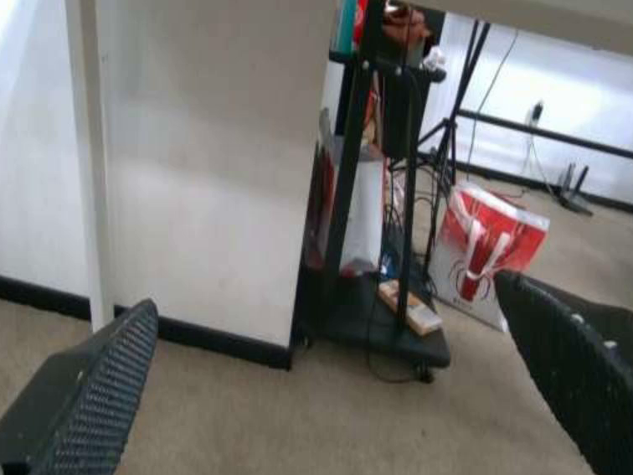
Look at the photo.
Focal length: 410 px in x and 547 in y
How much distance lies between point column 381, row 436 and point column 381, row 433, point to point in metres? 0.005 metres.
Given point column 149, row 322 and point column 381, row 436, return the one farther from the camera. Point column 381, row 436.
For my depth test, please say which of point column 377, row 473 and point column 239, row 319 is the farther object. Point column 239, row 319.
